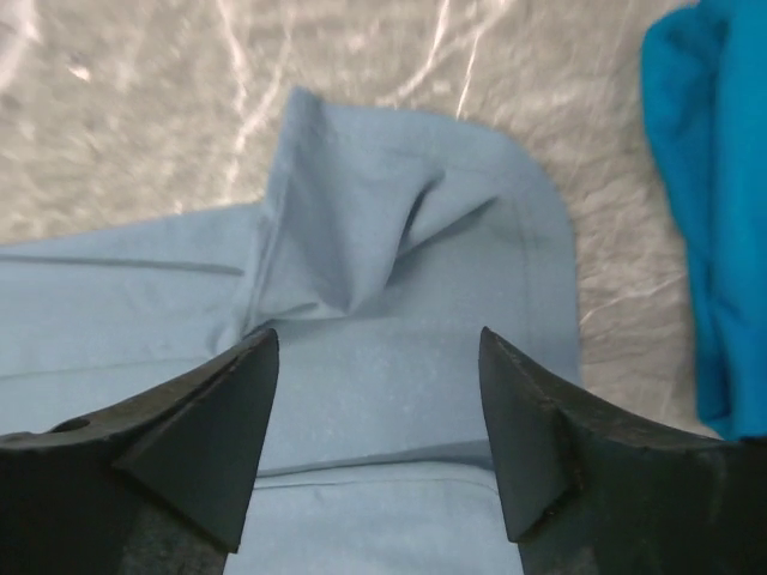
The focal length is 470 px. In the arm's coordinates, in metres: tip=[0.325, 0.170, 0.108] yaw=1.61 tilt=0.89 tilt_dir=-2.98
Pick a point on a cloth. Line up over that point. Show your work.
Cloth: at (405, 232)
Going straight down, the gripper lands at: (413, 322)
Gap right in the picture ≈ -0.003 m
Gap up in the picture ≈ 0.046 m
Picture right, in the arm's axes = (cos(yaw), sin(yaw)) = (cos(1.61), sin(1.61)) = (-0.039, 0.999)
Picture up, in the arm's axes = (-sin(yaw), cos(yaw)) = (-0.999, -0.039)
Move = gap right × picture right + gap up × picture up = -0.003 × (-0.039, 0.999) + 0.046 × (-0.999, -0.039) = (-0.046, -0.005) m
Target = tip + move = (0.325, 0.170) + (-0.046, -0.005) = (0.279, 0.165) m
Distance to move = √((-0.046)² + (-0.005)²) = 0.046 m
Lined up before moving (within 0.02 m)? 0.046 ≥ 0.02, so no
